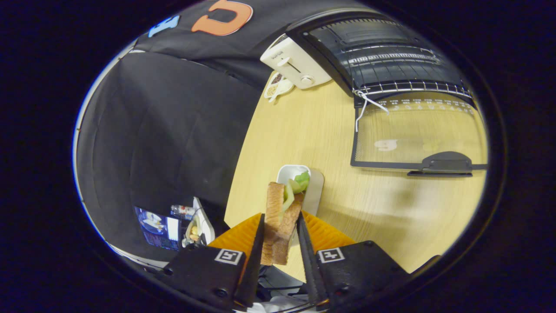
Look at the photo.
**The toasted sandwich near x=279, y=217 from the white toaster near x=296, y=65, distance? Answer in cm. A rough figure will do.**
approx. 30 centimeters

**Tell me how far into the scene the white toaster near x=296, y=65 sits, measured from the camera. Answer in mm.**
approx. 225 millimeters

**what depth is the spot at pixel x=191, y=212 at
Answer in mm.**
approx. 662 millimeters

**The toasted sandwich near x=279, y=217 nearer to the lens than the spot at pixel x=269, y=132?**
yep

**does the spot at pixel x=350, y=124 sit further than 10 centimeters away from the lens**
yep

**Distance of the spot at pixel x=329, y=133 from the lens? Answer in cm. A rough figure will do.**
approx. 24 centimeters

